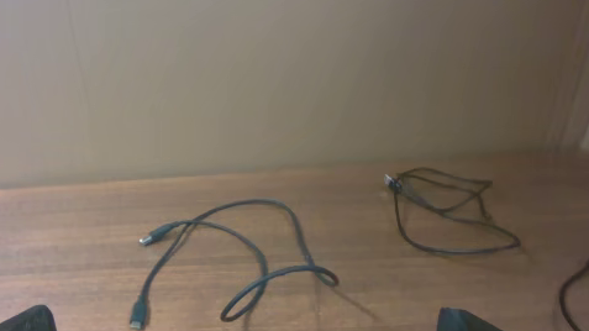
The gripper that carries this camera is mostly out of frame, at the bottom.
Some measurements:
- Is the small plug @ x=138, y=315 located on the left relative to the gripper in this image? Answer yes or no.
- yes
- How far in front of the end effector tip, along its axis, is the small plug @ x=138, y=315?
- 205 millimeters
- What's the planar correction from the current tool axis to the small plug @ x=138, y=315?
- 103 millimeters left / 189 millimeters down
